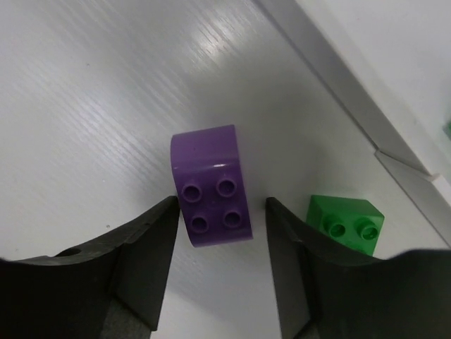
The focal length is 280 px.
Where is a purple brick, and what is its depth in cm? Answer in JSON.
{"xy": [204, 155], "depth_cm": 12.5}
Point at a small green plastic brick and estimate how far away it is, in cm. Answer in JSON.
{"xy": [351, 222], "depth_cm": 13.3}
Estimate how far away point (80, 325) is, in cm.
6.2
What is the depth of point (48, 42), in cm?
12.4
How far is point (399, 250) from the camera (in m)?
0.158
